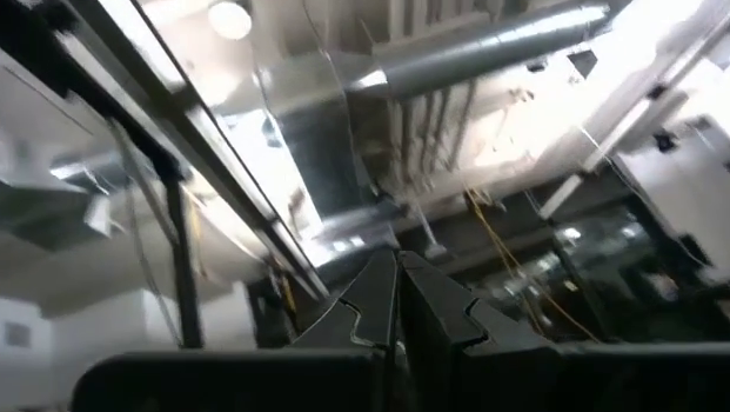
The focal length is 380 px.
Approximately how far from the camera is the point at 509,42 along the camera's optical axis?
2185 millimetres

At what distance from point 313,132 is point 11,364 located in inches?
102.65

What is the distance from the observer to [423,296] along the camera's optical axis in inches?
3.12

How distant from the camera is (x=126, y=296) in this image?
324.1 centimetres

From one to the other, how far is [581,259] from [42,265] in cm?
497.2

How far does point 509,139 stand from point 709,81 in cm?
179.8

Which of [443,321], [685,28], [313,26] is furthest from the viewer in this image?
[685,28]

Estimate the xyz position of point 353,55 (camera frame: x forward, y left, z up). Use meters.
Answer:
(2.206, 0.067, 0.864)

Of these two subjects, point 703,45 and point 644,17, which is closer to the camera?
point 644,17

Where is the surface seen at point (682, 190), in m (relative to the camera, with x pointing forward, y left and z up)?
(3.817, -3.202, 0.160)

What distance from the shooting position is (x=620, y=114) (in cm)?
358.5

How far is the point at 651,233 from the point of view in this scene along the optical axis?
166.03 inches

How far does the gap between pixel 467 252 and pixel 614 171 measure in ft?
6.644

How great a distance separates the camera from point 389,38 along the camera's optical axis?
215.6cm

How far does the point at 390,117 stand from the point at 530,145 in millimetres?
1689

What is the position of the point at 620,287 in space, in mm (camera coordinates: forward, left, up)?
(4116, -2769, -886)

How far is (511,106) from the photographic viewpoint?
302.8 centimetres

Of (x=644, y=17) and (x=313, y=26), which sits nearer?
(x=313, y=26)

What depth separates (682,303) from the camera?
373.8 centimetres

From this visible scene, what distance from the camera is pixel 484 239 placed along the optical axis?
4429mm

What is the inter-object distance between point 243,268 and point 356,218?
1.149 meters

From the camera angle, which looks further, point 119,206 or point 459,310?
point 119,206

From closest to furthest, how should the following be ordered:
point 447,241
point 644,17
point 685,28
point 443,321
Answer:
1. point 443,321
2. point 644,17
3. point 685,28
4. point 447,241
